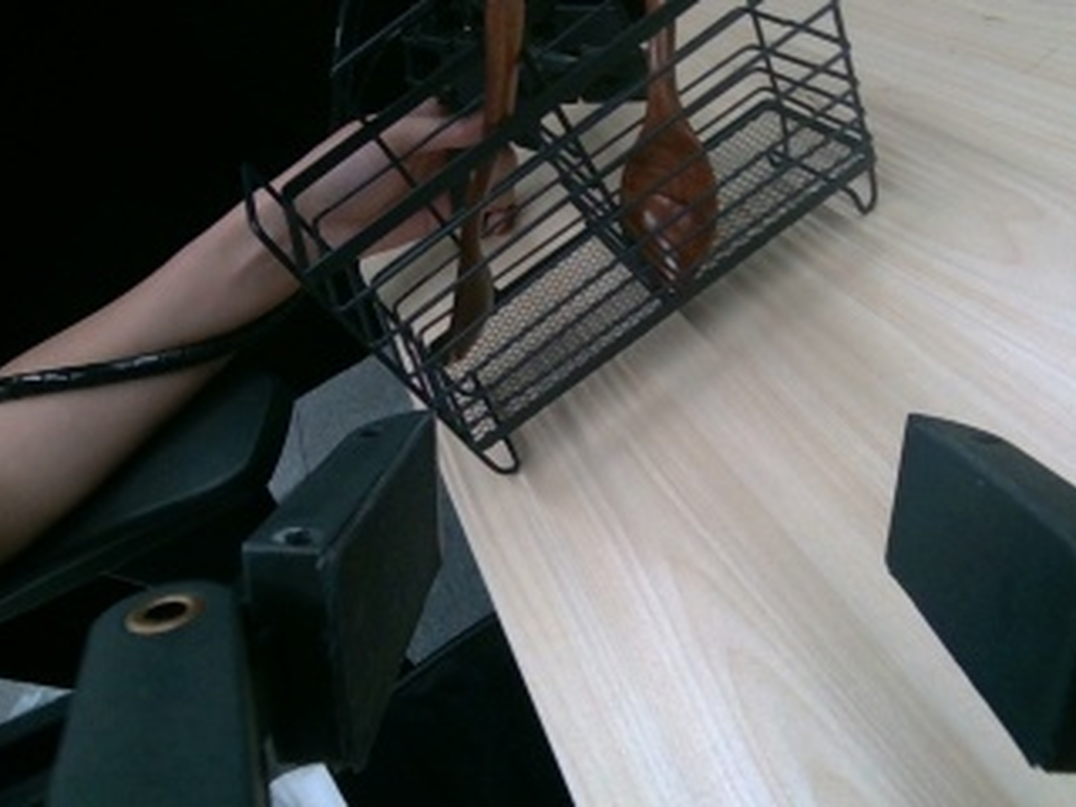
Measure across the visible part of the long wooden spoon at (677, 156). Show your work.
Actual size ≈ 3.2 cm
Edge pixels: (630, 156), (707, 156)
Apparent size = 707 − 630 = 77 px
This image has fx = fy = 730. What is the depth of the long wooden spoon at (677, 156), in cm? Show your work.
Distance from the camera = focal length × actual size ÷ apparent size = 730 × 3.2 ÷ 77 = 30.3 cm
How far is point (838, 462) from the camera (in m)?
0.253
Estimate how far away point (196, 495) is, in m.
0.358
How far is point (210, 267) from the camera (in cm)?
38.8
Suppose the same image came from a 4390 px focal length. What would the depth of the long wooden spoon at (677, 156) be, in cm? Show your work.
Distance from the camera = focal length × actual size ÷ apparent size = 4390 × 3.2 ÷ 77 = 182.4 cm
